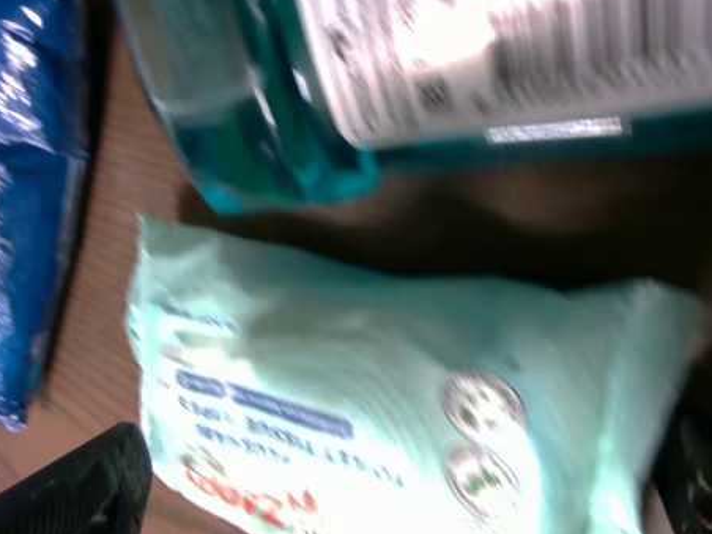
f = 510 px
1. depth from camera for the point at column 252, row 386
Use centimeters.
11.3 centimeters.
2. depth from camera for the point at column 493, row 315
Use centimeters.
8.5 centimeters.
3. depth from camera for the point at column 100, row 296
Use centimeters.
18.1 centimeters.
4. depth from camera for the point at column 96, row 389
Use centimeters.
20.1 centimeters.
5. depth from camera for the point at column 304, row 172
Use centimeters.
8.2 centimeters.
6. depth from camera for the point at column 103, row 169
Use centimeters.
16.1 centimeters.
